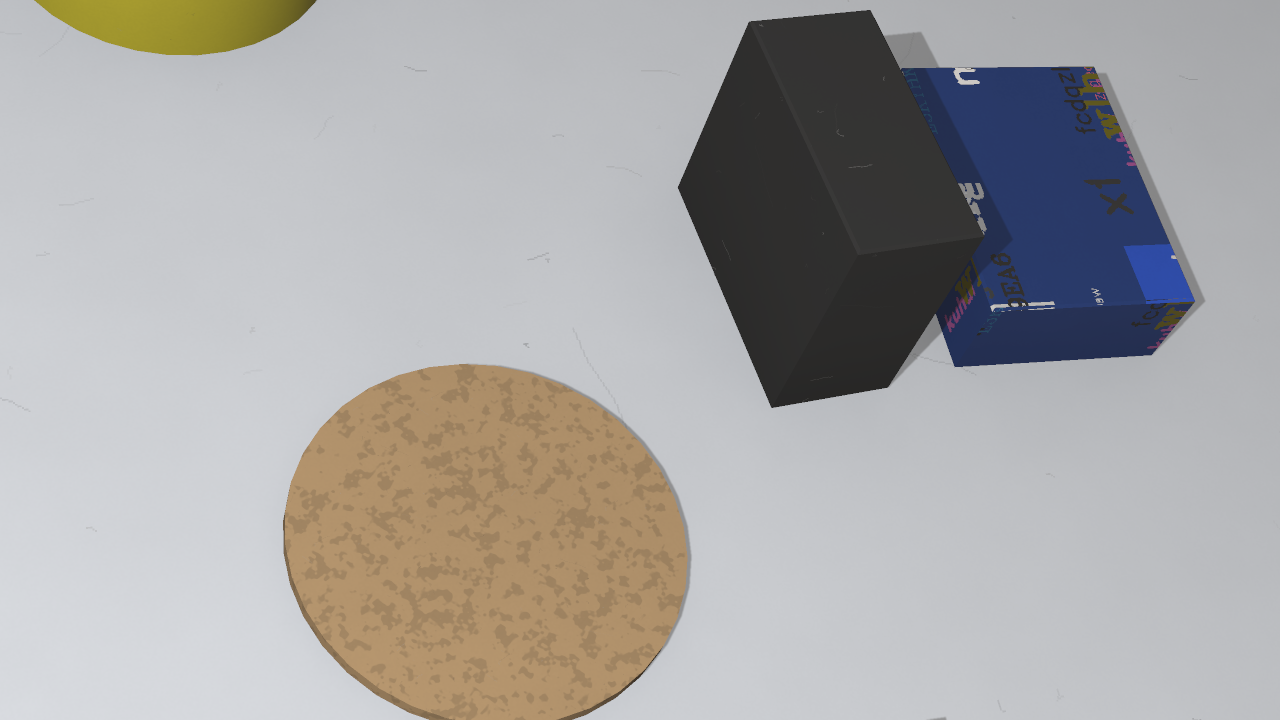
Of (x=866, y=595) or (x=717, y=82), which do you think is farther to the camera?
(x=717, y=82)

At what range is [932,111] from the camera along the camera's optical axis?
0.621 metres

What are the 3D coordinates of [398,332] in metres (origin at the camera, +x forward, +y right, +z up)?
(0.566, -0.066, 0.007)

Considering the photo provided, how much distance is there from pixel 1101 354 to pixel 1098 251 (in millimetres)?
34

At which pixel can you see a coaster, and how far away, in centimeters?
(484, 546), 53.2 centimeters

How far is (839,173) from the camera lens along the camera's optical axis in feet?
1.762

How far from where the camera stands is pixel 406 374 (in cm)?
55.5

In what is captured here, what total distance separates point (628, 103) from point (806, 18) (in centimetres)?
8.5

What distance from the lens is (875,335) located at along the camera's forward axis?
1.857 feet

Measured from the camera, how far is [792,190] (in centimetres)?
55.2

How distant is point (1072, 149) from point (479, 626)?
239mm

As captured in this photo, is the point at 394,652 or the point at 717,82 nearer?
the point at 394,652

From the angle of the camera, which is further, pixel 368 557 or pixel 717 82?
pixel 717 82

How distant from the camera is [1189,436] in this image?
0.616 m

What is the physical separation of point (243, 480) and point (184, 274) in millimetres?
65

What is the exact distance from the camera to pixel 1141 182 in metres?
0.627

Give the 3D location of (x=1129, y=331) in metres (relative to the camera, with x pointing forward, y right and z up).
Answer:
(0.613, 0.144, 0.008)

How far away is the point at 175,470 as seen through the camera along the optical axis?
1.727 ft
